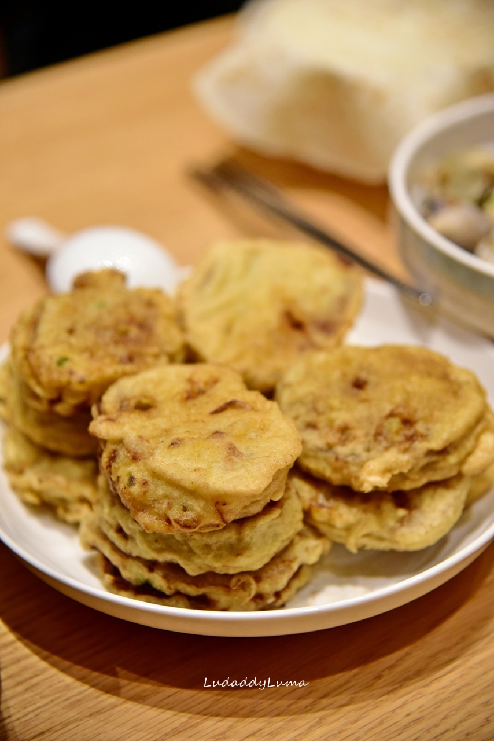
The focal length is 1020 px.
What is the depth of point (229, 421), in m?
0.30
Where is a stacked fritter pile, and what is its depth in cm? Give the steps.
Location: (197, 492)
Endpoints: (148, 372), (248, 610)
Apparent size = √((248 − 148)² + (610 − 372)²) = 258 px
Real size ≈ 7.5 cm
Distance from the camera = focal length × real size ÷ apparent size = 1020 × 7.5 ÷ 258 = 29.7 cm
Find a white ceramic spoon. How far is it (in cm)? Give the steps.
Location: (97, 254)
Endpoints: (8, 238), (189, 270)
Apparent size = √((189 − 8)² + (270 − 238)²) = 184 px
Real size ≈ 7.7 cm
Distance from the camera = focal length × real size ÷ apparent size = 1020 × 7.7 ÷ 184 = 42.7 cm
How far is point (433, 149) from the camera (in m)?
0.43
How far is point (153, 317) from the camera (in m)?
0.34
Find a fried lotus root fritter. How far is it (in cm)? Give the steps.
Location: (207, 583)
Endpoints: (103, 572), (307, 579)
Apparent size = √((307 − 103)² + (579 − 572)²) = 204 px
Real size ≈ 6.0 cm
Distance from the camera = focal length × real size ÷ apparent size = 1020 × 6.0 ÷ 204 = 30.0 cm
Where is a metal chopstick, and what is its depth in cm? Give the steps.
Location: (293, 217)
Endpoints: (195, 168), (431, 301)
Apparent size = √((431 − 195)² + (301 − 168)²) = 271 px
Real size ≈ 13.1 cm
Distance from the camera = focal length × real size ÷ apparent size = 1020 × 13.1 ÷ 271 = 49.3 cm
